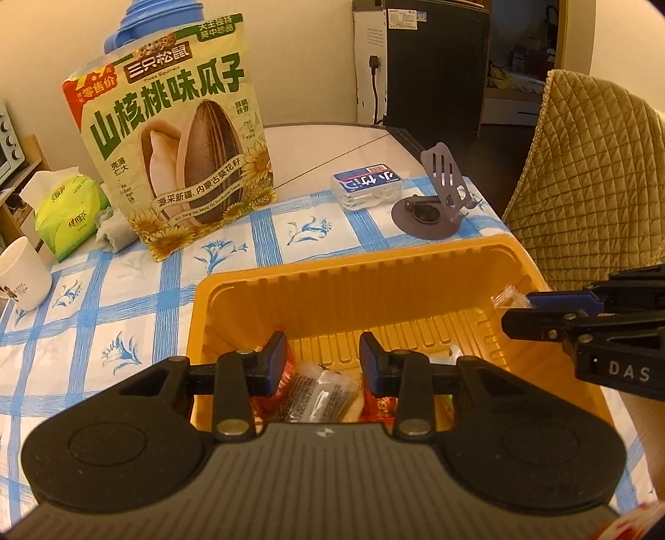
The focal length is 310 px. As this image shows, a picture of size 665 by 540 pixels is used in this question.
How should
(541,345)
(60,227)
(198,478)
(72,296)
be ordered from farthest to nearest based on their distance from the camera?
(60,227) > (72,296) > (541,345) > (198,478)

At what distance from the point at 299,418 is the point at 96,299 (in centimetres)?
29.8

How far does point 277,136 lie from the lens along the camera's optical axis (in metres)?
0.582

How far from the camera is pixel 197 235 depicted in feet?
1.205

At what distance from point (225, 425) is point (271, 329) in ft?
0.650

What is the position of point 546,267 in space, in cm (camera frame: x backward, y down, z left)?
(-63.9, 1.3, -56.1)

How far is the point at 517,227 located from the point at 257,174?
0.671 m

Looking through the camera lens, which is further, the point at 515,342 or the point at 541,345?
the point at 515,342

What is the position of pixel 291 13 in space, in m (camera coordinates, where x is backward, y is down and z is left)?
(-0.710, -0.751, 0.099)

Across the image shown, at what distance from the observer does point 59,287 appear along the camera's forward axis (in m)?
0.330

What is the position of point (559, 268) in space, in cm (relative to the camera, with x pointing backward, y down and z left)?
(-59.7, 1.6, -57.2)

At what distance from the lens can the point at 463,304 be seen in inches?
10.45

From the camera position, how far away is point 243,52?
0.860ft

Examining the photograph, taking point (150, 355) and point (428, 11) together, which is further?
point (428, 11)

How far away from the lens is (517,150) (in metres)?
2.202

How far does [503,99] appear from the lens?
2.318 meters

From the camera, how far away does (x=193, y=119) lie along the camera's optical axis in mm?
278

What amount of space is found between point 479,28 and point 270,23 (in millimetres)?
598

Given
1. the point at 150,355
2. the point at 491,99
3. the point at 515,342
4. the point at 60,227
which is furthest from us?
the point at 491,99

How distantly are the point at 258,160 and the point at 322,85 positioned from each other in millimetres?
710

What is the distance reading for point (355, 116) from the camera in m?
1.009

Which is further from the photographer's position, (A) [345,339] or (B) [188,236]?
(B) [188,236]

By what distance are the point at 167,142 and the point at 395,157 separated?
0.357 meters
